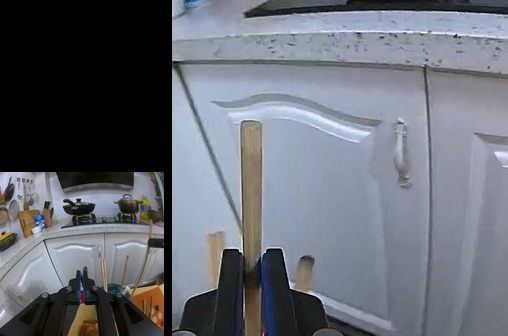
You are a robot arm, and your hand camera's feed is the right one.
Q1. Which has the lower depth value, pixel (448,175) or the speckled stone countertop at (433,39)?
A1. I'd say the speckled stone countertop at (433,39).

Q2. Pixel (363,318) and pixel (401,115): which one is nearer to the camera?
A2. pixel (401,115)

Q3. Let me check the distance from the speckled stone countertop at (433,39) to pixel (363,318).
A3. About 66.0 cm.

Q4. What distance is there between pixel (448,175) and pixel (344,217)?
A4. approx 22.9 cm

